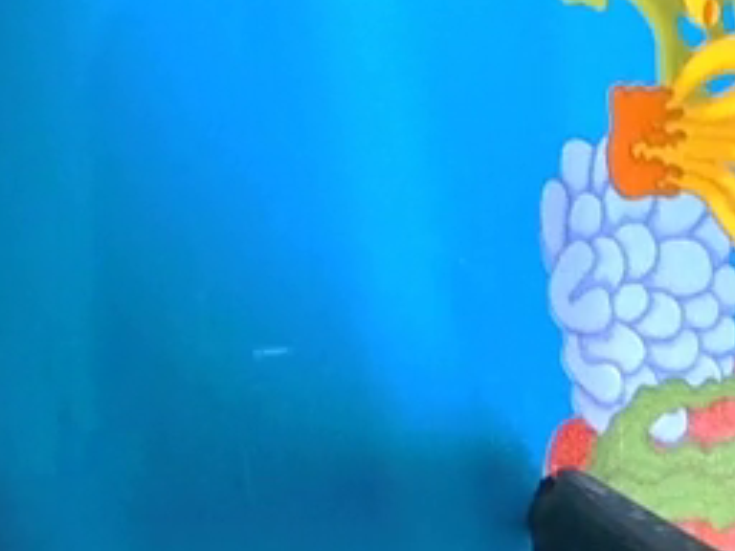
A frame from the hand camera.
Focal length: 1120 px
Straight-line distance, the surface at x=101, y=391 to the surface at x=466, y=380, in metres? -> approx 0.047 metres
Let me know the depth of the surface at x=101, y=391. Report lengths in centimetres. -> Roughly 13.0 centimetres from the viewpoint.
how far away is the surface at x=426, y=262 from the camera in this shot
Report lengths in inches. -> It's roughly 5.7 inches from the lens.
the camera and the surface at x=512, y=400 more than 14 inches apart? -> Nope
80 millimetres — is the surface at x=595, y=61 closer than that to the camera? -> Nope
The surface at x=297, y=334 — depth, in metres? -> Approximately 0.137 metres.
